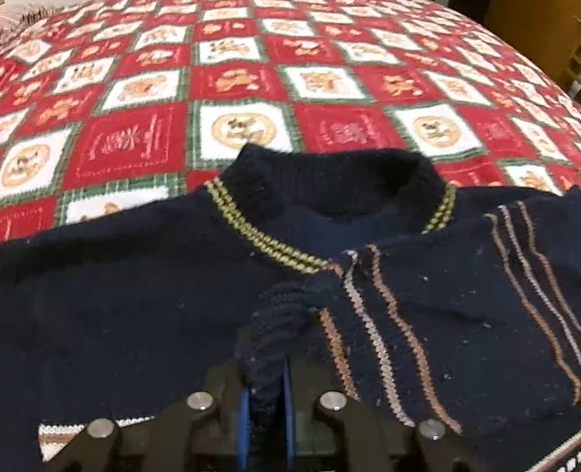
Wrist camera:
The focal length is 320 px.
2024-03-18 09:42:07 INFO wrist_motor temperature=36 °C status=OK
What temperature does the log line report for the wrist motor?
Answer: The log line reports a wrist motor temperature of 36 °C.
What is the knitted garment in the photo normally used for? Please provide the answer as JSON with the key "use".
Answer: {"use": "worn on the upper body for warmth"}
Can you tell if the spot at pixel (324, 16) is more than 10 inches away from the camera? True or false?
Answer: True
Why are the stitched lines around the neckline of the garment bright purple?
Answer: They are yellow, not purple.
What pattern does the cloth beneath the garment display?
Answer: A checkered patchwork pattern
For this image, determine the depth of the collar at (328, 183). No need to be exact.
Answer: 8 inches
